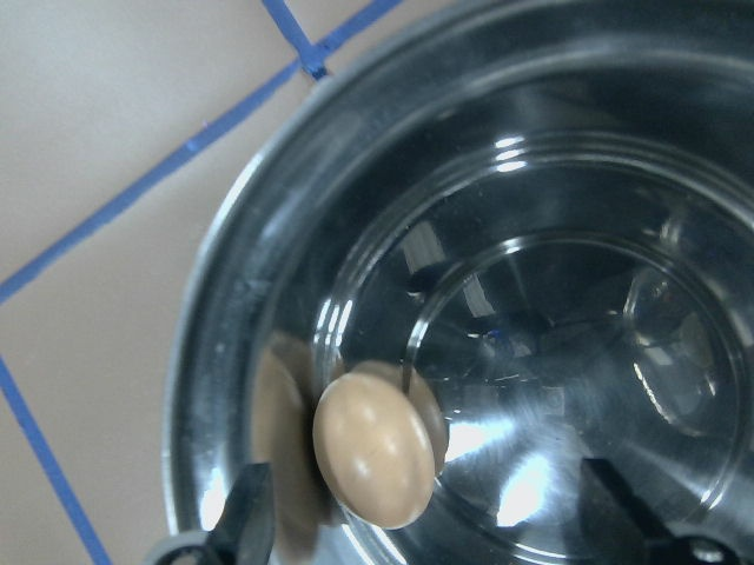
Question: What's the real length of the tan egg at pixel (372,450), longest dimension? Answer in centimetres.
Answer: 6.0

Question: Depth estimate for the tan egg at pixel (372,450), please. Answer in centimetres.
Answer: 20.1

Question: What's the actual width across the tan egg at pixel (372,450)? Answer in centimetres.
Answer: 4.2

